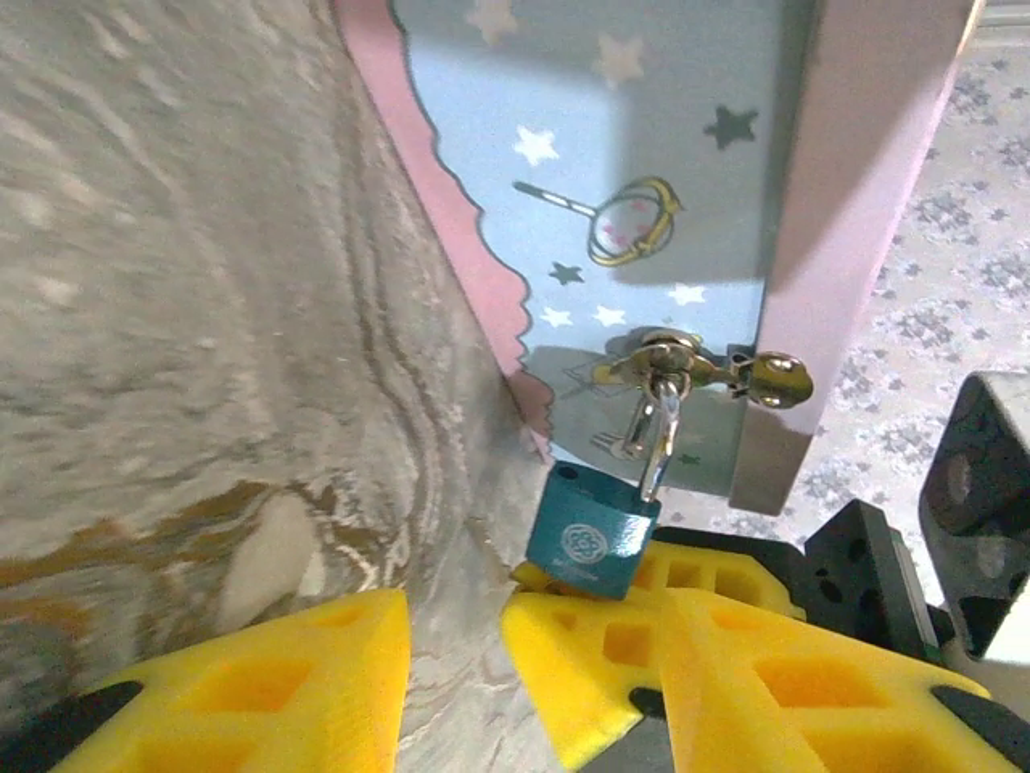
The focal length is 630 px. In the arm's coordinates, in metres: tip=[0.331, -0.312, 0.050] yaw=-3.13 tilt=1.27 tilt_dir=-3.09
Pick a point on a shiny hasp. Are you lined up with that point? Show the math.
Shiny hasp: pixel (668, 363)
Spot straight below the gripper: (321, 572)
Gap right in the image ≈ 0.061 m
Gap up in the image ≈ 0.019 m
Image right, in the arm's axes = (cos(yaw), sin(yaw)) = (cos(-3.13), sin(-3.13)) = (-1.000, -0.012)
Image up, in the arm's axes = (-sin(yaw), cos(yaw)) = (0.012, -1.000)
Move = gap right × image right + gap up × image up = 0.061 × (-1.000, -0.012) + 0.019 × (0.012, -1.000) = (-0.061, -0.020) m
Target = tip + move = (0.331, -0.312) + (-0.061, -0.020) = (0.270, -0.332) m
Distance to move = √((-0.061)² + (-0.020)²) = 0.064 m
Lined up (within 0.02 m)? 0.064 ≥ 0.02, so no
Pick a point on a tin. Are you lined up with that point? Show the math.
Tin: pixel (644, 145)
Spot straight below the gripper: (321, 572)
Gap right in the image ≈ 0.032 m
Gap up in the image ≈ 0.064 m
Image right, in the arm's axes = (cos(yaw), sin(yaw)) = (cos(-3.13), sin(-3.13)) = (-1.000, -0.012)
Image up, in the arm's axes = (-sin(yaw), cos(yaw)) = (0.012, -1.000)
Move = gap right × image right + gap up × image up = 0.032 × (-1.000, -0.012) + 0.064 × (0.012, -1.000) = (-0.031, -0.064) m
Target = tip + move = (0.331, -0.312) + (-0.031, -0.064) = (0.300, -0.376) m
Distance to move = √((-0.031)² + (-0.064)²) = 0.071 m
Lined up (within 0.02 m)? 0.071 ≥ 0.02, so no
